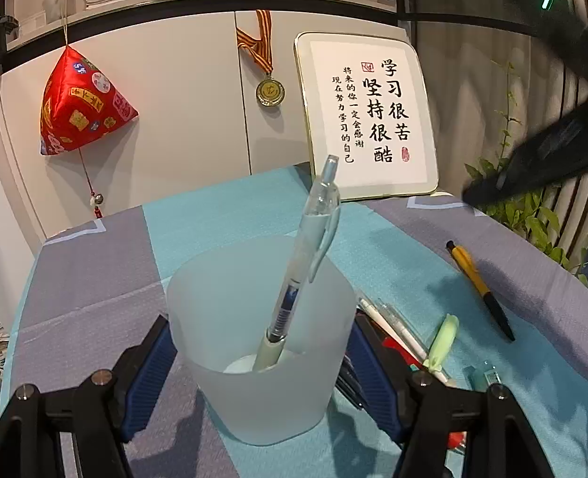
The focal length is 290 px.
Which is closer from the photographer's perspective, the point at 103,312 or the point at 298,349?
the point at 298,349

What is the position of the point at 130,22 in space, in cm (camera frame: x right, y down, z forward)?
(-30.5, -43.0, 37.8)

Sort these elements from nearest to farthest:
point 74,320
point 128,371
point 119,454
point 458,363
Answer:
point 119,454 < point 128,371 < point 458,363 < point 74,320

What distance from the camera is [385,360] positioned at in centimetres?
8.5

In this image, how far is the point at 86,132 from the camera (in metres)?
0.36

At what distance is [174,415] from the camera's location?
0.14 m

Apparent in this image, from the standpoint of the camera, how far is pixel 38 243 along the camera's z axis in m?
0.46

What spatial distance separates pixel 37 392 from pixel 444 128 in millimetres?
1036

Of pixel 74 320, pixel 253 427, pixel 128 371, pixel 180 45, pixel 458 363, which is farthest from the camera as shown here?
pixel 180 45

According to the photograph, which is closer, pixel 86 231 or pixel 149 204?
pixel 86 231

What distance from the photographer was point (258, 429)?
0.377 ft

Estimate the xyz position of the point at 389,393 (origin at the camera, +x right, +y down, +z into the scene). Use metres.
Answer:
(0.029, 0.044, 0.072)

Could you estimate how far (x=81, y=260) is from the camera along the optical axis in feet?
0.88

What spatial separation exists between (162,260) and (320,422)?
21.5 cm

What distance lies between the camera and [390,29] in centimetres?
62.5

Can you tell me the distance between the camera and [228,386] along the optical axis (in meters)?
0.09

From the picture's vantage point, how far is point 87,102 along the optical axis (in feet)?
1.06

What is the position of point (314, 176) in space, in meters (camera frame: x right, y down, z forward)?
(0.026, -0.077, 0.356)

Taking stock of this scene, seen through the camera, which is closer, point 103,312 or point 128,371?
point 128,371

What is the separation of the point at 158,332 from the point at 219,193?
32.5 cm

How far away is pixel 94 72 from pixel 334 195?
0.49 meters

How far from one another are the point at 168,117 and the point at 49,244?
34.2 centimetres

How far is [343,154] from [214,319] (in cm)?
28.3
